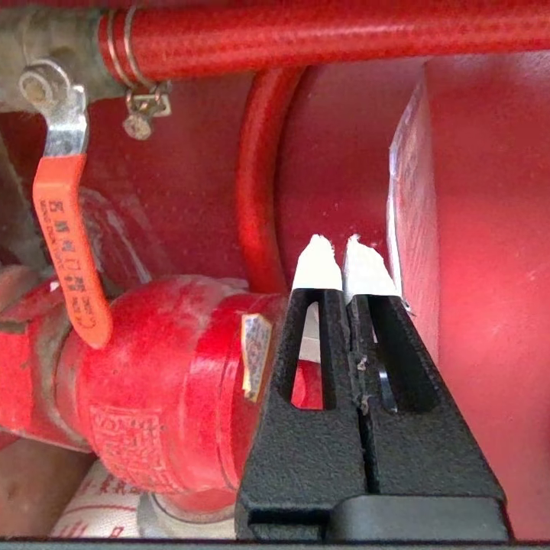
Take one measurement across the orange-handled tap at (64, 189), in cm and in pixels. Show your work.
Physical size ≈ 9.9 cm
Edge pixels: (49, 59), (83, 338)
Size in pixels = sqrt((83 - 49)^2 + (338 - 59)^2) = 281 px
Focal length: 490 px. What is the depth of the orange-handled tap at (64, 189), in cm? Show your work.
Distance from the camera = focal length * physical size / size in pixels = 490 * 9.9 / 281 = 17.3 cm
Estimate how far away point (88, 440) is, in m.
0.213
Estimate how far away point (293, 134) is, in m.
0.248
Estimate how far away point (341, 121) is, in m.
0.238
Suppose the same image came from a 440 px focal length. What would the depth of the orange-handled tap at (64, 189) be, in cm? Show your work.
Distance from the camera = focal length * physical size / size in pixels = 440 * 9.9 / 281 = 15.5 cm
